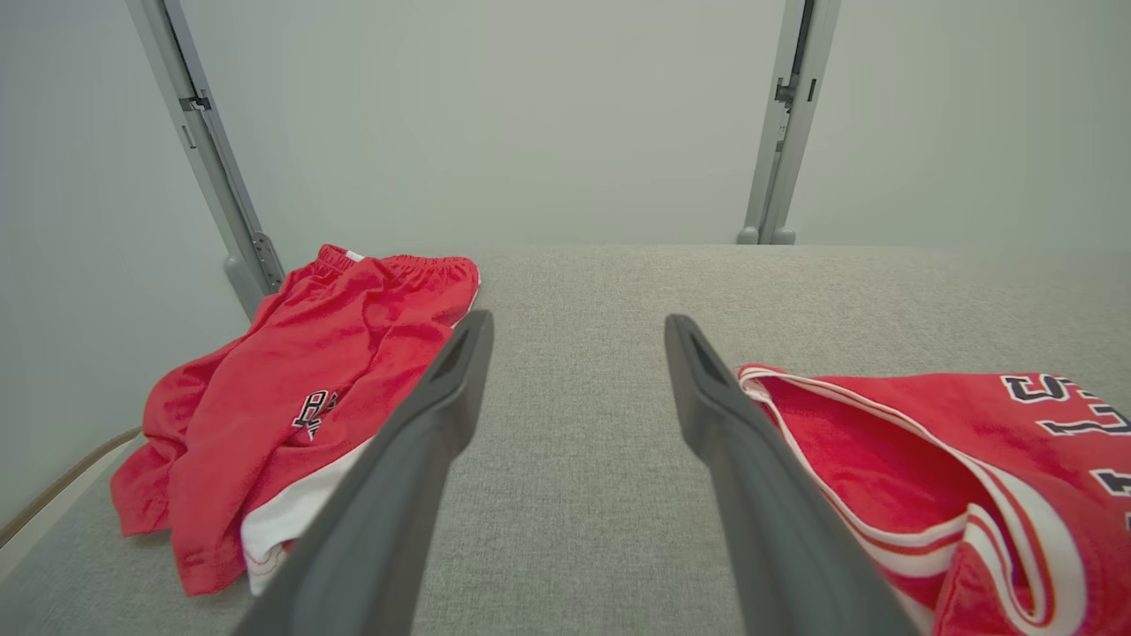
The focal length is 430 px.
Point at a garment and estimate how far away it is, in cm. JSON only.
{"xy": [269, 407], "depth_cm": 22.8}
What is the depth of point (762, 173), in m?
0.777
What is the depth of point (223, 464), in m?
0.191
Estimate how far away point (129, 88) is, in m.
0.551
